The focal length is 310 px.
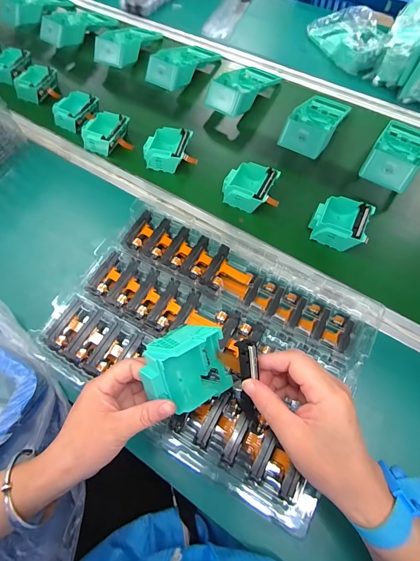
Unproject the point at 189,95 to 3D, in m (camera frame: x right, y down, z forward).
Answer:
(-0.045, -0.408, 0.687)

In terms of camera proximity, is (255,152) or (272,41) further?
(272,41)

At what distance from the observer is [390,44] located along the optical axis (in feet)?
2.02

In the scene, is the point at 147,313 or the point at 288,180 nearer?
the point at 147,313

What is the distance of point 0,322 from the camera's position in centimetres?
42.8

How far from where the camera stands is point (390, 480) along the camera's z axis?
244mm

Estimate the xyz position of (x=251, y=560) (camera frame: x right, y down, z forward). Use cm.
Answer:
(4.0, 26.5, 29.5)

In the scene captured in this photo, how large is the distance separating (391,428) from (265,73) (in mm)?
792

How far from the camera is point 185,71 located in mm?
650

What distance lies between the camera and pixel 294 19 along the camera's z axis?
861mm

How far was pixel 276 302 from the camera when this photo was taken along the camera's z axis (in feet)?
1.40

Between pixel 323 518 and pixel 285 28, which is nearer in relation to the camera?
pixel 323 518

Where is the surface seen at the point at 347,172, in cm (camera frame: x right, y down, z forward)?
(25.7, -20.1, 58.1)

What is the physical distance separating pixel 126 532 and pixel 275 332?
0.34 meters

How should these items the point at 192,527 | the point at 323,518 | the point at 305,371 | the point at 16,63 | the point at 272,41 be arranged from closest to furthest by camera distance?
the point at 305,371 → the point at 323,518 → the point at 192,527 → the point at 16,63 → the point at 272,41

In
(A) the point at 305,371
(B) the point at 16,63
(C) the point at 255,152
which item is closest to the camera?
(A) the point at 305,371

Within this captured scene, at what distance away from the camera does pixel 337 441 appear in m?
0.22

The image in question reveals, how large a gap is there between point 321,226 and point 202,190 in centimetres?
23.4

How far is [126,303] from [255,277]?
181 mm

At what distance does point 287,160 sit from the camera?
59.9 cm

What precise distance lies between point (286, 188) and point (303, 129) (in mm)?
101

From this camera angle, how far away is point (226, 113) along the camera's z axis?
0.62 m

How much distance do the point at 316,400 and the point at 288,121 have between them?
1.637ft
